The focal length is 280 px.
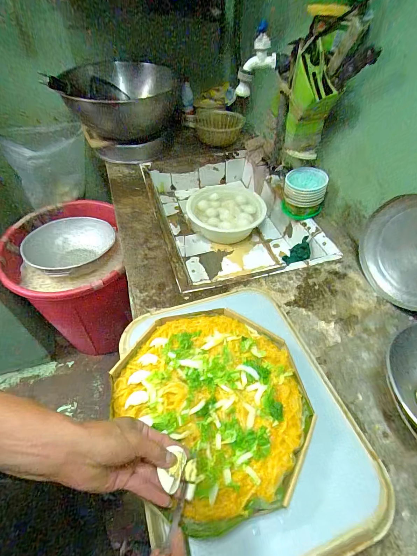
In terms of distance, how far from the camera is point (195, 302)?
0.622 meters

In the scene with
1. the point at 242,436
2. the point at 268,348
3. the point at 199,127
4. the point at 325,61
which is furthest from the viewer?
the point at 199,127

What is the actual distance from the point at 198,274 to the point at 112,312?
0.471 meters

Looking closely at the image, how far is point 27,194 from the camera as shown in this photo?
1.182 m

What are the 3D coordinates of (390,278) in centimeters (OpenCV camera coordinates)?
(41.2, 0.1, 63.1)

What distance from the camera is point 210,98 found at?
1.076 meters

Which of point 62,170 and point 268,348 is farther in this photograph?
point 62,170

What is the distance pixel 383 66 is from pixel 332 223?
356mm

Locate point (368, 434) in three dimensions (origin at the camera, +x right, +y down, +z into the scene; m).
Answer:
(0.265, 0.258, 0.460)

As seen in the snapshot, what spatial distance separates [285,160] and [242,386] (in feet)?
2.012

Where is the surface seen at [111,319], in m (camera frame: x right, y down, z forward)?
(-0.393, 0.169, 1.127)

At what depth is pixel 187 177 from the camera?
1091 mm

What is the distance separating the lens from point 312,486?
0.403 m

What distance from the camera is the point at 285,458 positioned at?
39.4cm

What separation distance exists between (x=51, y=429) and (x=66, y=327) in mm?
943

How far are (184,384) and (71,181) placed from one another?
110.4 centimetres

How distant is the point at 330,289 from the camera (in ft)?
2.148

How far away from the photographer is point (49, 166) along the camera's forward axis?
1.163 meters

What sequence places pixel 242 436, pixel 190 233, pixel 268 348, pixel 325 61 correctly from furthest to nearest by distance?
1. pixel 190 233
2. pixel 325 61
3. pixel 268 348
4. pixel 242 436

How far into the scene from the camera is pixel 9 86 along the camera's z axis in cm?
99.4

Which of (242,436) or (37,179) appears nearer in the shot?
(242,436)

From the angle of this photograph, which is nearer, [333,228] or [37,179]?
[333,228]

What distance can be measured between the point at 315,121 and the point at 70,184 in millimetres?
1012
